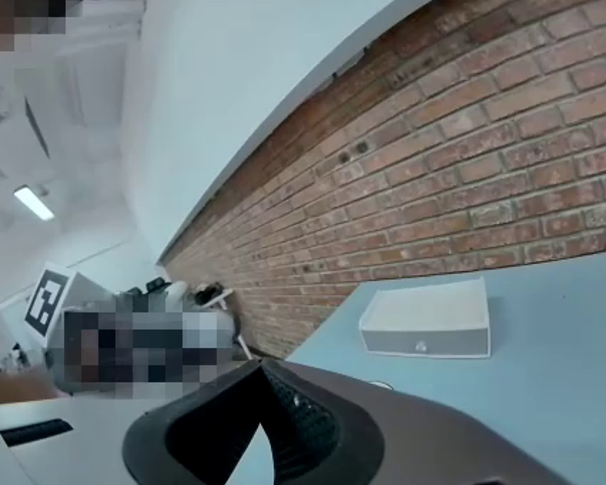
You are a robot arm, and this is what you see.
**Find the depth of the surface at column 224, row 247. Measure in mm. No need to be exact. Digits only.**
1486

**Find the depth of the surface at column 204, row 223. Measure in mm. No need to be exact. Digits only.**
1551

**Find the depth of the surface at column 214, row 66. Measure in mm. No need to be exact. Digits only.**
678

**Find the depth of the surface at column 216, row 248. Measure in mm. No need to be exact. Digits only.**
1584

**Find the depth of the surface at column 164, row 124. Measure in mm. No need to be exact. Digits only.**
1112

